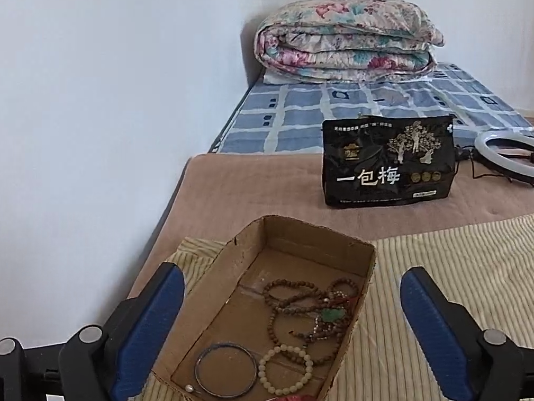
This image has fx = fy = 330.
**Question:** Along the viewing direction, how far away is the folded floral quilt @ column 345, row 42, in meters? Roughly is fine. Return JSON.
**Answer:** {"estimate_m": 1.15}

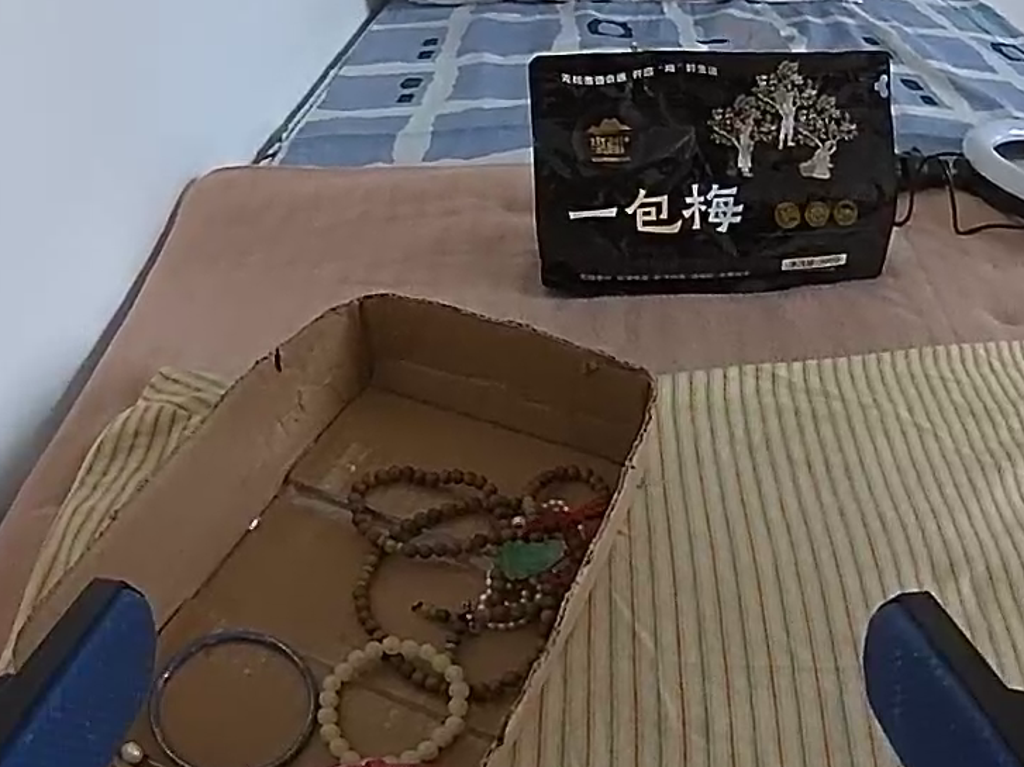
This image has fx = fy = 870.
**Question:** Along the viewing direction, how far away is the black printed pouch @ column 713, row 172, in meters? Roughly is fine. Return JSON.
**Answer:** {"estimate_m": 0.53}

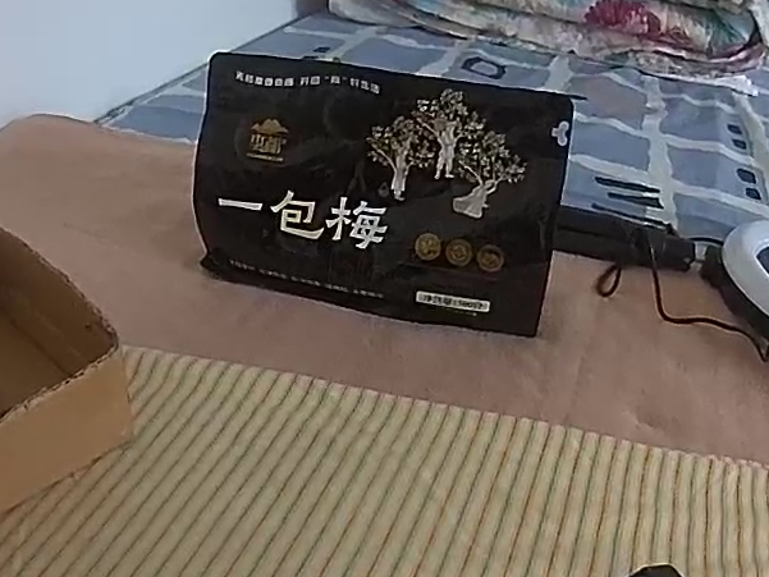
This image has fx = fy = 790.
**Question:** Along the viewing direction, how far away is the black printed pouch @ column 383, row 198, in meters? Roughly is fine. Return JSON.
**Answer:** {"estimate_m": 0.49}

